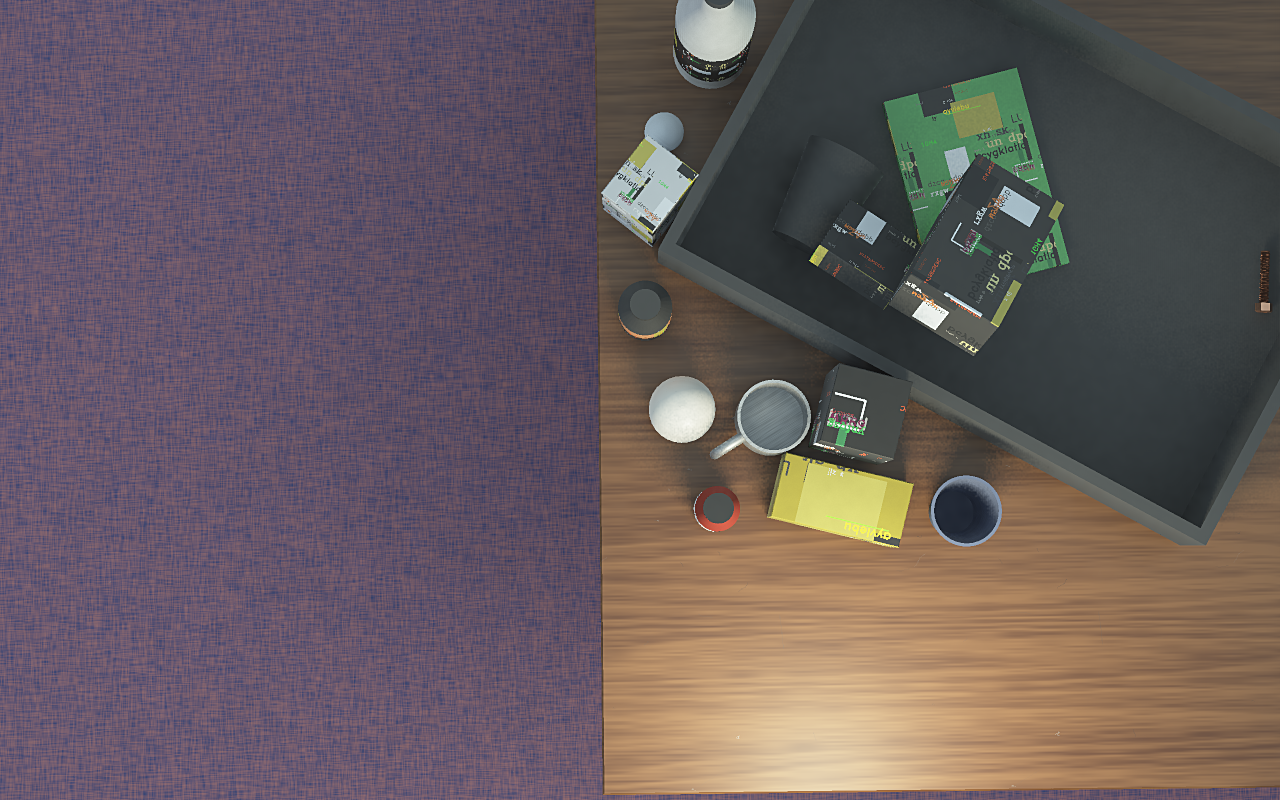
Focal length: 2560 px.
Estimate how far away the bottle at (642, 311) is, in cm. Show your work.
True size ≈ 5.2 cm
Opposite edges: (618, 311), (671, 311)
Size in the image = 671 − 618 = 53 px
Distance from the camera = focal length × true size ÷ size in the image = 2560 × 5.2 ÷ 53 = 251.2 cm
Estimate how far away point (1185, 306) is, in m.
2.60
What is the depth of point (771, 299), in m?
2.48
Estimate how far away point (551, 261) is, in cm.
338.2
